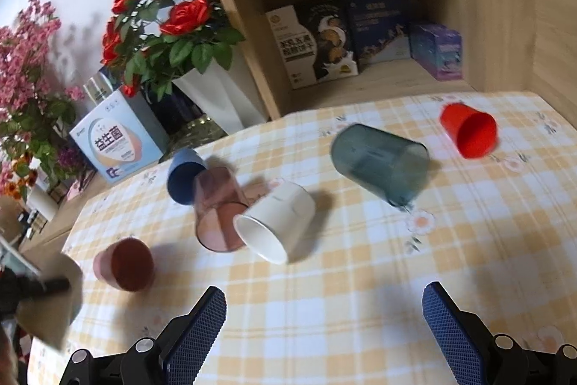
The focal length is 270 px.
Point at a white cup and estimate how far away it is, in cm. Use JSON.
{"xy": [272, 226], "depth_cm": 22.8}
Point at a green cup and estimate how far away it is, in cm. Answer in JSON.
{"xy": [386, 164], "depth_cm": 23.5}
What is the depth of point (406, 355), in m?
0.179
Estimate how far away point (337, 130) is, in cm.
39.8
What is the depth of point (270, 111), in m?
0.446
